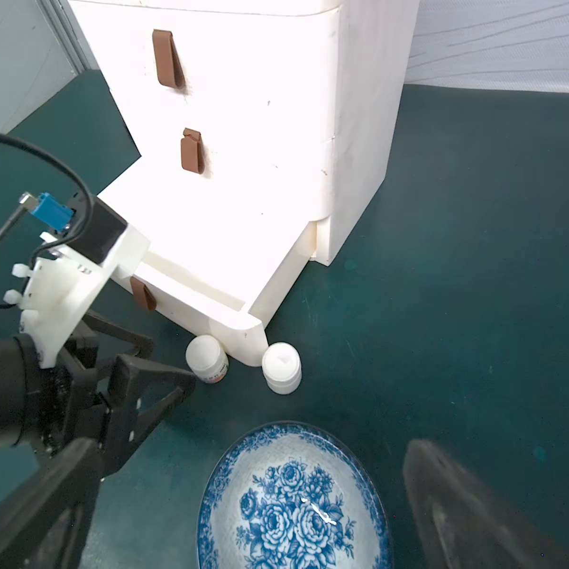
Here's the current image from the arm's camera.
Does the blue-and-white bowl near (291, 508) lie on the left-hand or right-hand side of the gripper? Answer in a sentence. That's right.
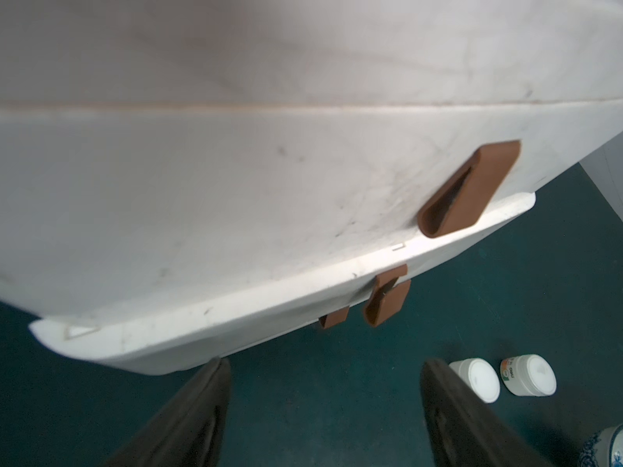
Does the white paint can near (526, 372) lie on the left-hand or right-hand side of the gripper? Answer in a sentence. That's right.
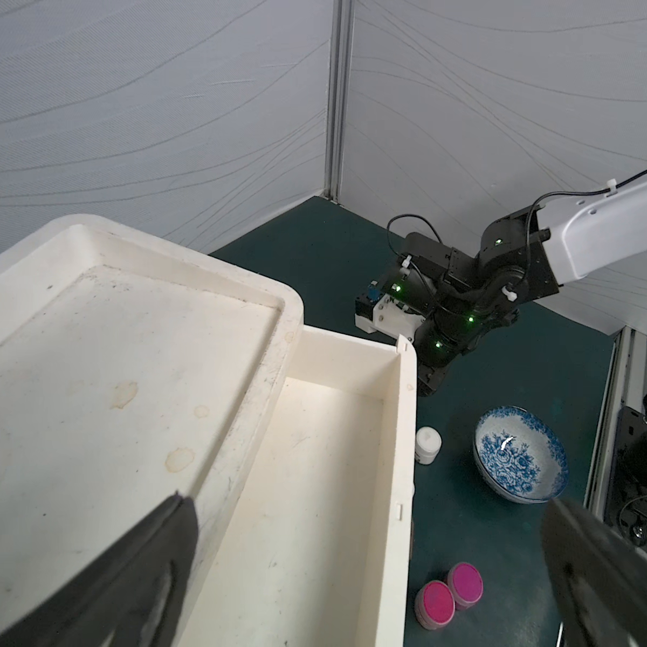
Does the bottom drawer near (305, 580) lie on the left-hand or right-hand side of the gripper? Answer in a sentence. That's left.
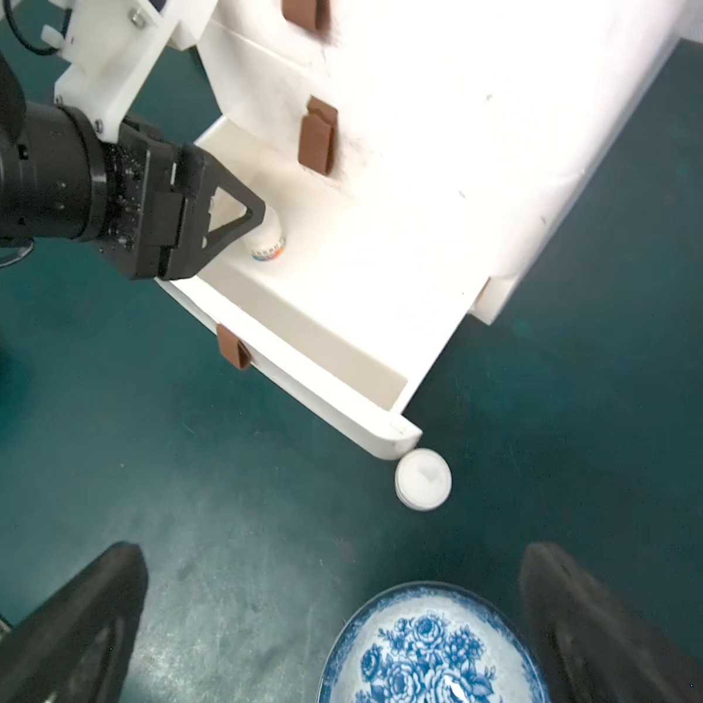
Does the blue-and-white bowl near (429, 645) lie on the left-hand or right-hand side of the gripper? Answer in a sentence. That's right.
